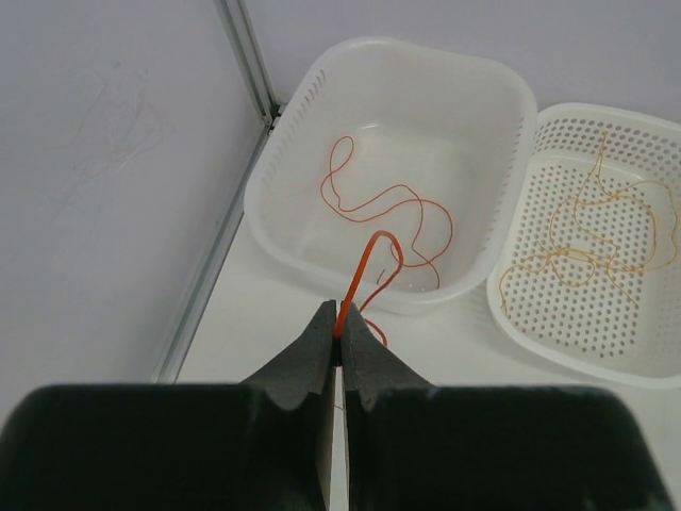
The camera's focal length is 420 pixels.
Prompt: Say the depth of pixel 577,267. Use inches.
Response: 22.0 inches

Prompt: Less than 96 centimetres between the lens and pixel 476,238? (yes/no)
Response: yes

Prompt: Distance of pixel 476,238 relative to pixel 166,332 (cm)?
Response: 44.7 centimetres

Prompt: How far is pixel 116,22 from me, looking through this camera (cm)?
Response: 40.4 centimetres

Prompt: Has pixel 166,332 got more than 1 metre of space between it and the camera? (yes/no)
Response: no

